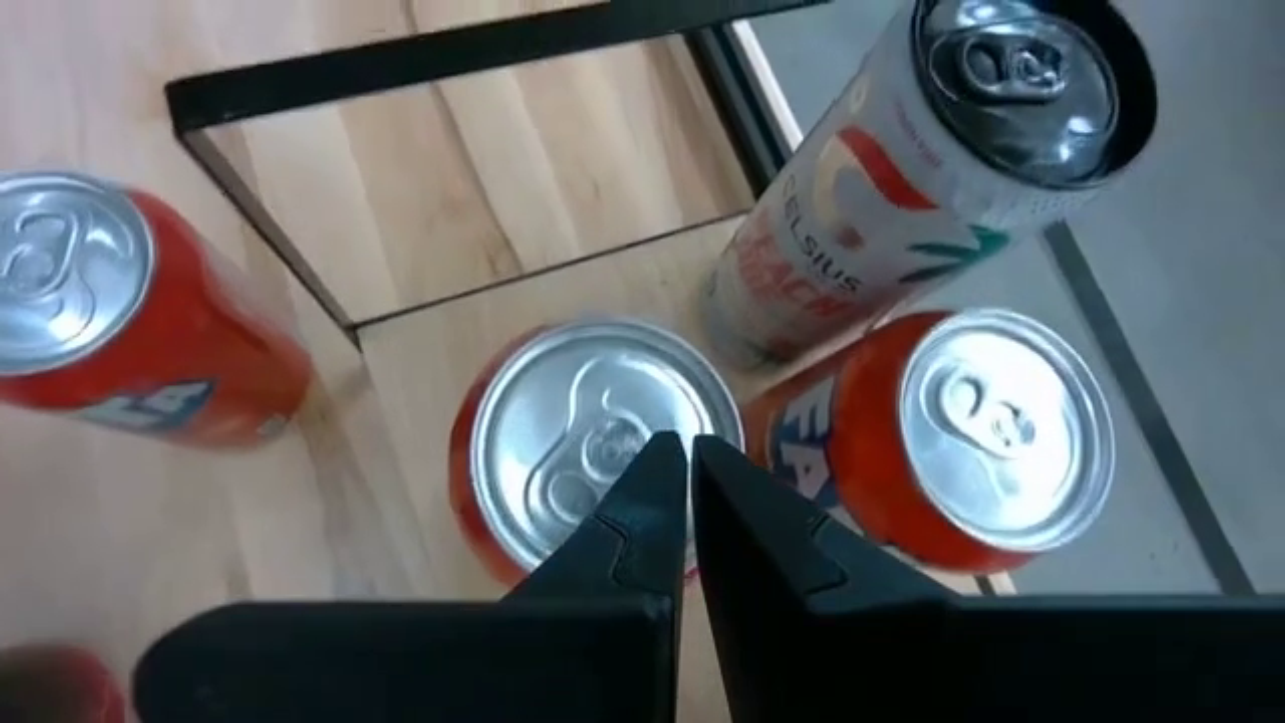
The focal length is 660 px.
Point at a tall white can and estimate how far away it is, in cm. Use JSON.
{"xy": [904, 171], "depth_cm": 13.4}
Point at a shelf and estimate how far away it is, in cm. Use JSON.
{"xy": [543, 171], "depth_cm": 32.4}
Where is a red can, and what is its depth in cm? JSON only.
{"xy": [583, 466], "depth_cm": 12.3}
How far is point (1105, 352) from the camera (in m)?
1.38
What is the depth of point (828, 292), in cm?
18.3
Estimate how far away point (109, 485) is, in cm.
25.7
